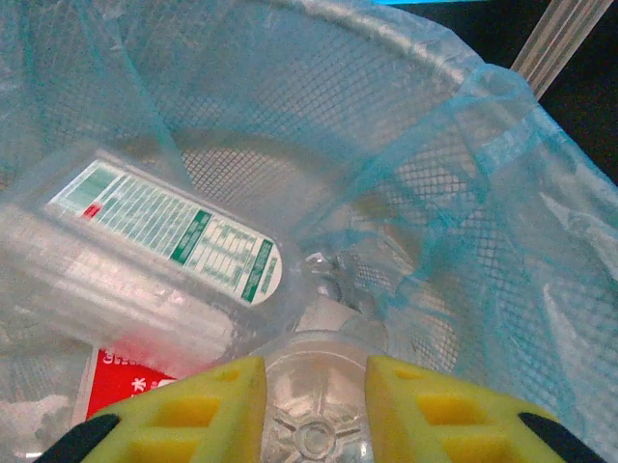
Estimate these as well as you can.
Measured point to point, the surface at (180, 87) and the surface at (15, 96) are 7.0cm apart.
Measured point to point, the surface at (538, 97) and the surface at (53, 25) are 51.8cm apart.
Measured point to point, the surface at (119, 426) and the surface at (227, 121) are 17.0cm apart.
